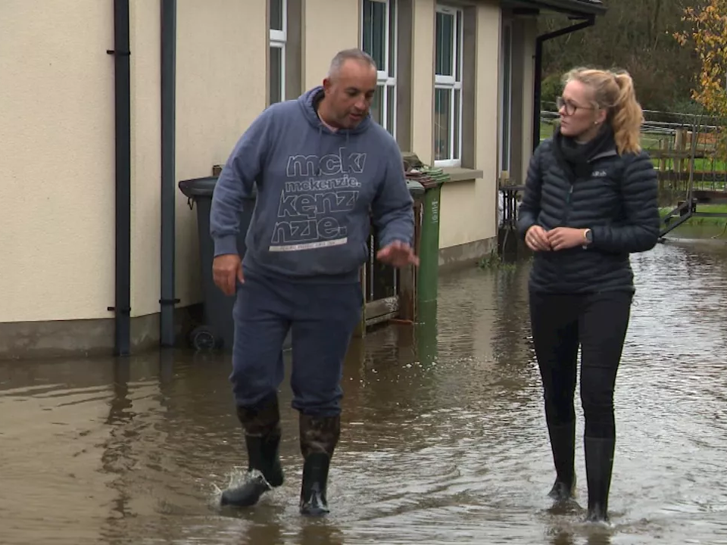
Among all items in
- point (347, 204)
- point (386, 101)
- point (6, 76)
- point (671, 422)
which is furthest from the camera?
point (386, 101)

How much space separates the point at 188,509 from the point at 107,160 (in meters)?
4.34

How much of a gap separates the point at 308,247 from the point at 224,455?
1558mm

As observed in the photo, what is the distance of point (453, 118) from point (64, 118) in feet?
26.9

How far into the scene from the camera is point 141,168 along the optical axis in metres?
10.2

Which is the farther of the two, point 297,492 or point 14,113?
point 14,113

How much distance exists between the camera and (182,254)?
10847mm

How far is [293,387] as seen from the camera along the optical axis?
622 centimetres

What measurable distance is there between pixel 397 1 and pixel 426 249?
3662 millimetres

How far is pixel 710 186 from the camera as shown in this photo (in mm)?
26700

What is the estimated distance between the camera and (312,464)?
19.9 ft

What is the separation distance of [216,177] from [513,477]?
440 centimetres

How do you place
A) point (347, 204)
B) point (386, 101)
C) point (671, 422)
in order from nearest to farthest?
point (347, 204) < point (671, 422) < point (386, 101)

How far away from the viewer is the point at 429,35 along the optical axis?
16101 mm

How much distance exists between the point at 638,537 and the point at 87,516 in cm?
206

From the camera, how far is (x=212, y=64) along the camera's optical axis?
36.3ft

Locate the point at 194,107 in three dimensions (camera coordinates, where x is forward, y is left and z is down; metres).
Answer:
(10.83, 1.15, -1.12)

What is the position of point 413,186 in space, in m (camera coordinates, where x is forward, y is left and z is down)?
(11.72, -0.37, -0.63)

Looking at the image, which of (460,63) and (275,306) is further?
(460,63)

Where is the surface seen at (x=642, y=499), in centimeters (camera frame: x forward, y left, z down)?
(645, -113, 92)

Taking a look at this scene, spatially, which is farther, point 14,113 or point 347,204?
point 14,113

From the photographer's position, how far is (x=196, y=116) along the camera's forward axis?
1088 cm

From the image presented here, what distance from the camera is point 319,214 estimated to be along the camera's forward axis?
6011mm
